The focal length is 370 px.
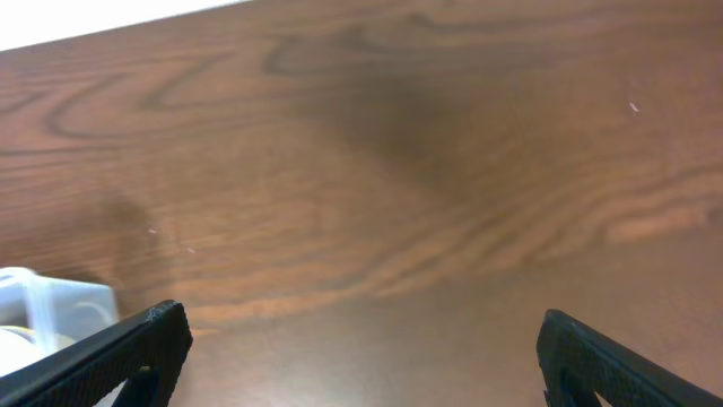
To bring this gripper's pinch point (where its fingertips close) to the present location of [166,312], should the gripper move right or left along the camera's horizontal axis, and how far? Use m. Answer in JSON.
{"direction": "left", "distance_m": 0.048}

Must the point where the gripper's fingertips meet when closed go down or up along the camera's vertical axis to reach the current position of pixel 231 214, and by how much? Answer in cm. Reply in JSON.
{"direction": "up", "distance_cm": 2.3}

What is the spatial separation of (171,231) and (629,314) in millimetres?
428

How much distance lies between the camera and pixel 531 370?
313mm

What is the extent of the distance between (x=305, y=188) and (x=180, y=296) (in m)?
0.154

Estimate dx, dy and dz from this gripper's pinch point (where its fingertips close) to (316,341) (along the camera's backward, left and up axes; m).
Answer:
(-0.230, 0.036, -0.089)

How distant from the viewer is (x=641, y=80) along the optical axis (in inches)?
14.68

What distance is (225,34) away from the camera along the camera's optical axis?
0.401m

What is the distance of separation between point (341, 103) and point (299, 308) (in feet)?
0.675

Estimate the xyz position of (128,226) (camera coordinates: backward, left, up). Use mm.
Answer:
(-356, 225, -24)

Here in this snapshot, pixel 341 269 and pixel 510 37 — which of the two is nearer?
pixel 341 269

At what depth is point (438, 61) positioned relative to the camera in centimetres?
38.5

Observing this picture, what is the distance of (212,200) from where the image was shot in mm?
359

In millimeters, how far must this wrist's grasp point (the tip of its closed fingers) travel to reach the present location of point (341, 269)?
246

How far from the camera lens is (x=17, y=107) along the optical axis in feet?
1.280

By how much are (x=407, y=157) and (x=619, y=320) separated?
23.8 cm

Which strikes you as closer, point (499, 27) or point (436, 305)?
point (436, 305)

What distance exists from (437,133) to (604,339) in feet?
1.017

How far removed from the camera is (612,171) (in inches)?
13.84

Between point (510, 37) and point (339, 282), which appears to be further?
point (510, 37)

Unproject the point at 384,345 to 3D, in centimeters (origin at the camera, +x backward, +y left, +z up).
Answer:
(-32.2, -2.3, -12.6)

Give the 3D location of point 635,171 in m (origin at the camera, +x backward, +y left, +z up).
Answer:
(-0.351, -0.268, 0.030)

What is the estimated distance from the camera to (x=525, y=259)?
1.099 feet

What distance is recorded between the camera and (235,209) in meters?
0.356

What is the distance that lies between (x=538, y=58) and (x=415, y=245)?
0.239 meters
